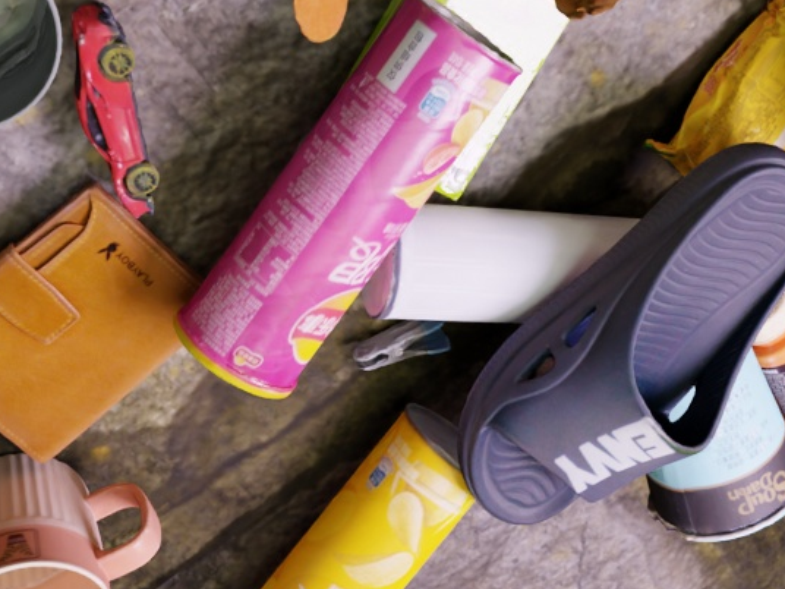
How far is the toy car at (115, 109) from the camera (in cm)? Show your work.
Edges: (89, 2), (132, 215)
Actual size ~ 10.6 cm
Apparent size = sqrt((132 - 89)**2 + (215 - 2)**2) = 217 px
Focal length ~ 1340 px
Depth = focal length * actual size / apparent size = 1340 * 10.6 / 217 = 65.5 cm
